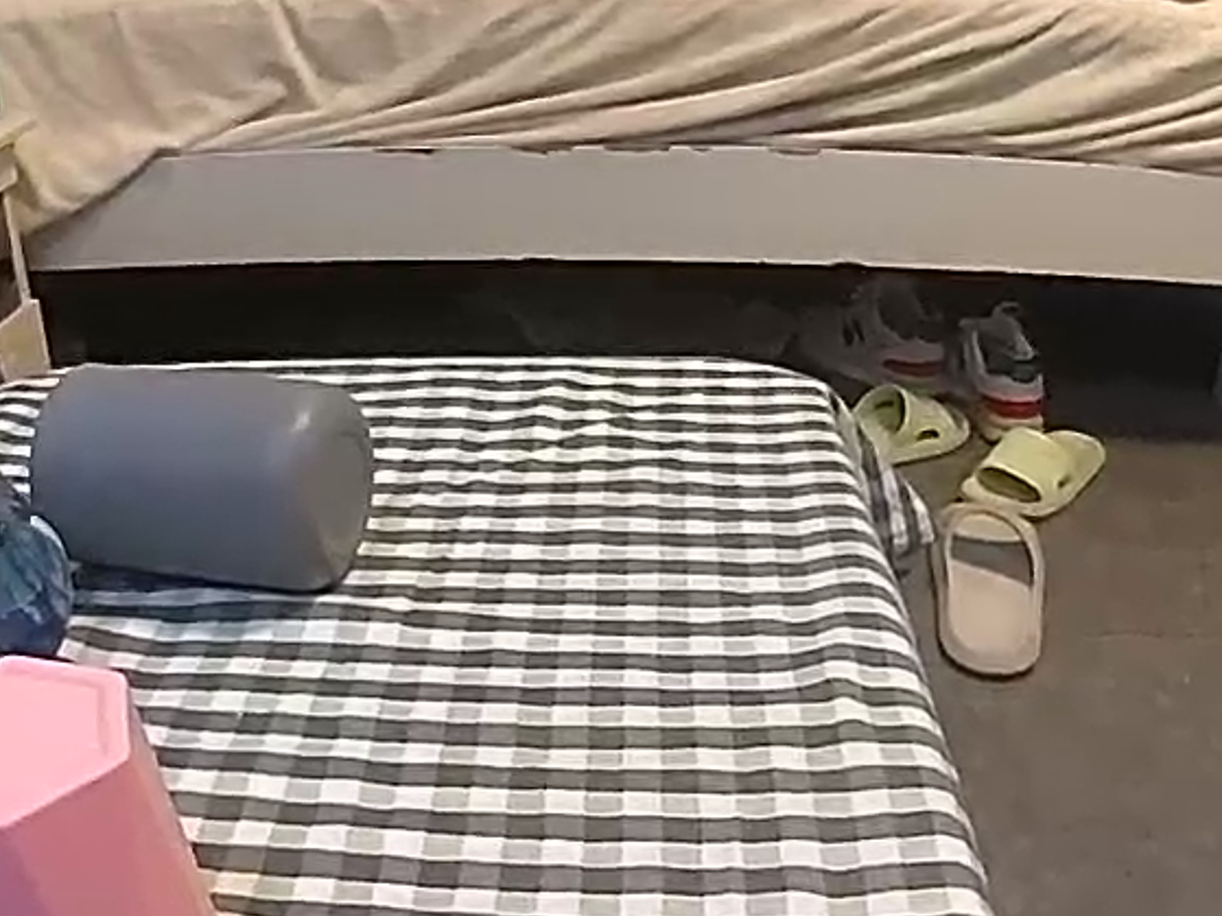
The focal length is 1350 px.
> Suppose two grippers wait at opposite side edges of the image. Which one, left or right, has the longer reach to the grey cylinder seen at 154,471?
right
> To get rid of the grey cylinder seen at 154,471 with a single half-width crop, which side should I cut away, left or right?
left
